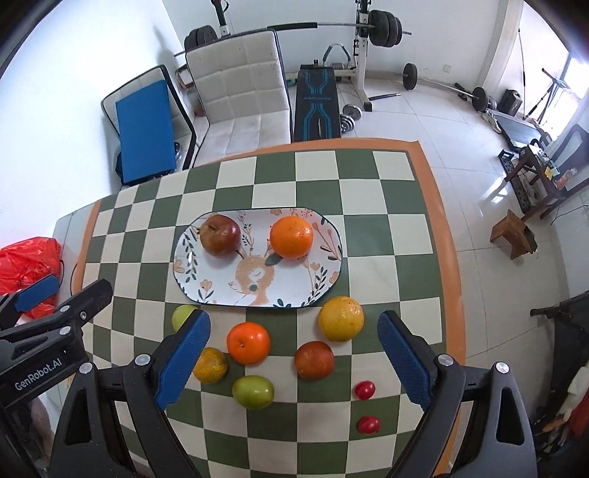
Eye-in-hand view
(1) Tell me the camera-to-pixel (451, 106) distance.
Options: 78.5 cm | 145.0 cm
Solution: 145.0 cm
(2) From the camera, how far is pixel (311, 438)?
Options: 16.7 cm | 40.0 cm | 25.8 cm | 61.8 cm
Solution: 25.8 cm
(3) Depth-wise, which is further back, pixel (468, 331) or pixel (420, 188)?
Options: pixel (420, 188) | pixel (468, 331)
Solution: pixel (468, 331)
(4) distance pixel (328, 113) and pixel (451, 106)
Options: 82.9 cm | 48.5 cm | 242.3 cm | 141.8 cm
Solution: 141.8 cm
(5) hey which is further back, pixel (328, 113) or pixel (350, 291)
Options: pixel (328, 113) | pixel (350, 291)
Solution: pixel (328, 113)
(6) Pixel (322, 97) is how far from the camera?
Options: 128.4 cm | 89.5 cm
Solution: 128.4 cm
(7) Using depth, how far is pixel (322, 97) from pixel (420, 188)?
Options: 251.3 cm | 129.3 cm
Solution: 129.3 cm
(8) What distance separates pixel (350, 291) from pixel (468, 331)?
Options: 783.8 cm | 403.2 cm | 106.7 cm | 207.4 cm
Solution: 106.7 cm
